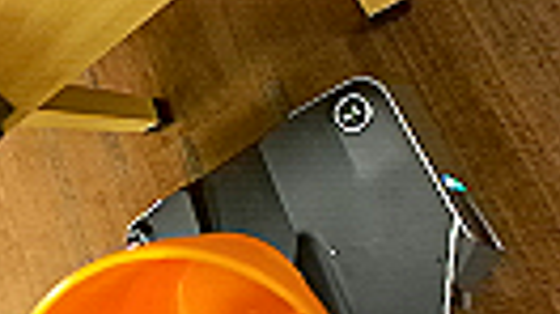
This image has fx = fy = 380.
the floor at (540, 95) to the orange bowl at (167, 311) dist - 766 mm
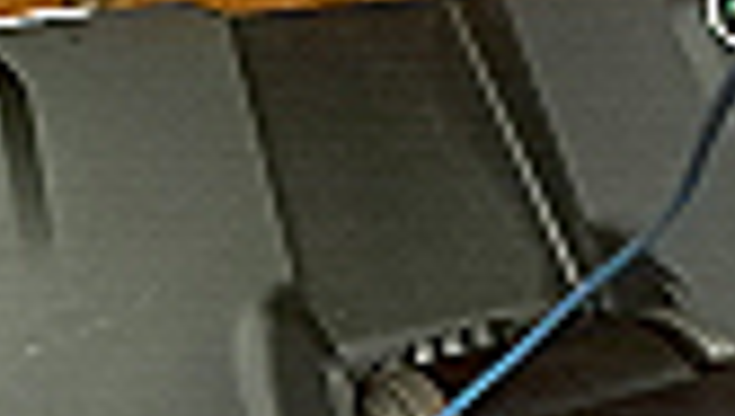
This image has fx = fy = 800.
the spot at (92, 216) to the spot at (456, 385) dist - 210 mm
